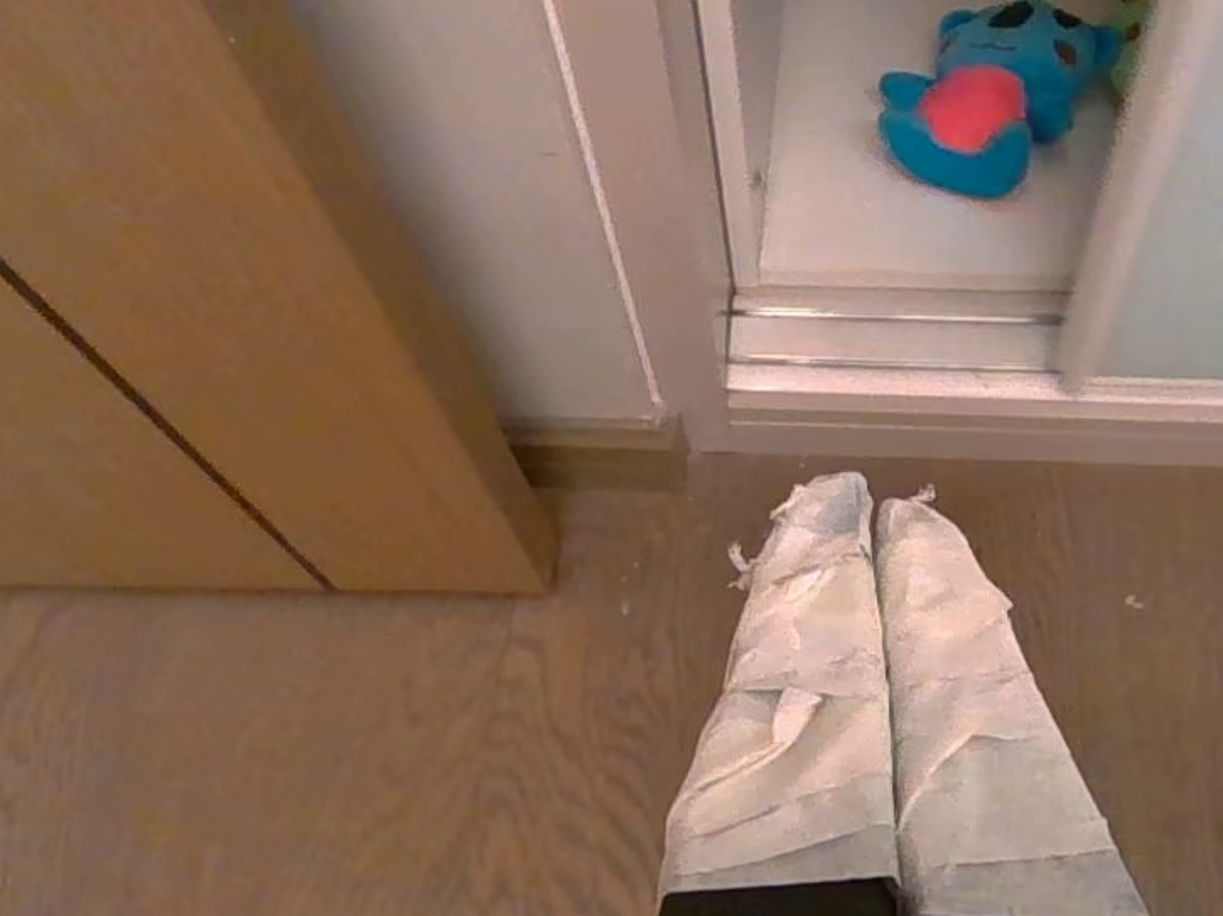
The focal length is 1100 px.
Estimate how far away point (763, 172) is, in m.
0.83
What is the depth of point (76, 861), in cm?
76.3
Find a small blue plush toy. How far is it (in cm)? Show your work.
Pixel: (1021, 54)
Endpoints: (911, 173), (1060, 9)
Size in the image = √((1060 − 911)² + (173 − 9)²) = 222 px
Physical size ≈ 16.1 cm
Depth = focal length × physical size / size in the image = 1100 × 16.1 / 222 = 79.8 cm
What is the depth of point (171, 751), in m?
0.79
